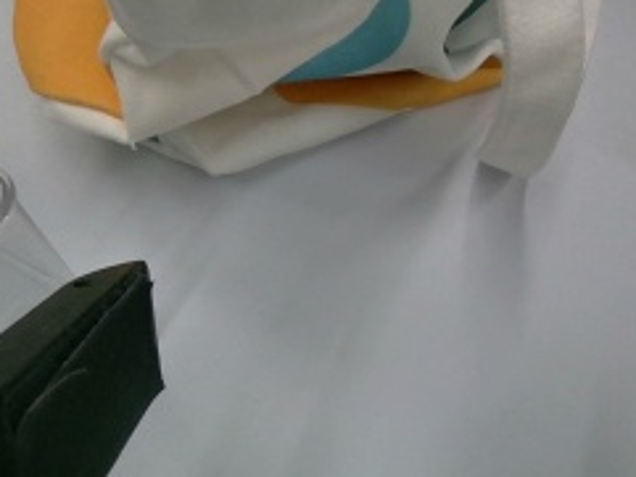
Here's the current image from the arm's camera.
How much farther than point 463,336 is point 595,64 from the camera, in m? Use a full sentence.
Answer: Measured from the camera, point 595,64 sits behind point 463,336 by 0.075 meters.
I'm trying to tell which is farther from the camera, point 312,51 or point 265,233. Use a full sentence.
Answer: Seen from the camera, of point 312,51 and point 265,233 the further one is point 265,233.
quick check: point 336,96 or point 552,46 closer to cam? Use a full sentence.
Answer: For point 336,96 versus point 552,46, closer to the camera is point 552,46.
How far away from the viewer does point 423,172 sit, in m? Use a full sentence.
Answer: Measured from the camera, point 423,172 is 0.242 meters away.
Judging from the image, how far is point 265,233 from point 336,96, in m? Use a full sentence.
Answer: distance from point 265,233 to point 336,96 is roughly 0.063 meters
